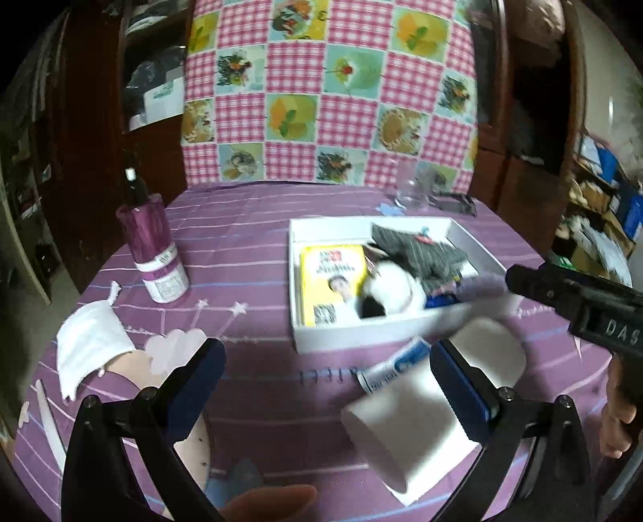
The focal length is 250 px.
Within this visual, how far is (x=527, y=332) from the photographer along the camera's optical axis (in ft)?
0.74

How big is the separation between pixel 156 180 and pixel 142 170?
6.9cm

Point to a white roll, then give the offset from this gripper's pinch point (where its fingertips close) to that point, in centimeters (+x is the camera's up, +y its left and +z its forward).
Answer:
(433,401), offset (-4.3, -6.3, -1.0)

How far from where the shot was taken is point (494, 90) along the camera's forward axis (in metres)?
0.41

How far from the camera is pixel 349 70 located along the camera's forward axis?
386mm

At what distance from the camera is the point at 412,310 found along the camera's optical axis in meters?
0.22

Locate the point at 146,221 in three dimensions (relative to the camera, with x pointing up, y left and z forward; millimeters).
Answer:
(49, 185, 200)

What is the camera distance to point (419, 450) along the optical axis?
0.10 m

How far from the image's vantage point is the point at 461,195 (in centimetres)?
55.4

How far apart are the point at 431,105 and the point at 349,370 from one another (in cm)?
54.7

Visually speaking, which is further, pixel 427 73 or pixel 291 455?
pixel 427 73

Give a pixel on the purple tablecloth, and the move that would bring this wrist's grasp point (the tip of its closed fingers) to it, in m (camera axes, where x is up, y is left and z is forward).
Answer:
(249, 240), offset (0.081, 0.125, 0.252)

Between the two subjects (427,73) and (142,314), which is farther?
(427,73)

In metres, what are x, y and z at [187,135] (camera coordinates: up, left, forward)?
(0.344, 0.358, 0.489)

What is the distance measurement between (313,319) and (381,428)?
122 millimetres

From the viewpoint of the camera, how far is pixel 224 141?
511 mm

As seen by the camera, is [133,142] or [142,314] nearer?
[142,314]

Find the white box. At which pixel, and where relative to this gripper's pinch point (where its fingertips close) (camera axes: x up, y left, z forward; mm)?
(317, 339), offset (-26, 8, 77)

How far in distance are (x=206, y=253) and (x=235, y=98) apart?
37.9 centimetres

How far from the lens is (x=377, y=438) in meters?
0.11
